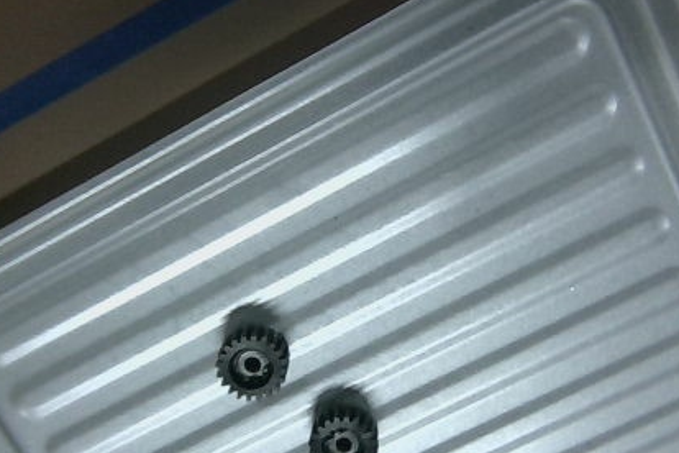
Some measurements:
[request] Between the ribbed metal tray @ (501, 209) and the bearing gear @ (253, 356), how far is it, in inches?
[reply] approx 3.4 in
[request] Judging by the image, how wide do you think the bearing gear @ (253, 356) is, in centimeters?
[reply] roughly 2.1 cm
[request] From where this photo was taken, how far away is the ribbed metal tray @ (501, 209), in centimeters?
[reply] I'd say 22.7 cm.
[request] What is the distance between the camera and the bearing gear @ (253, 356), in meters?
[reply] The bearing gear @ (253, 356) sits about 0.232 m away.
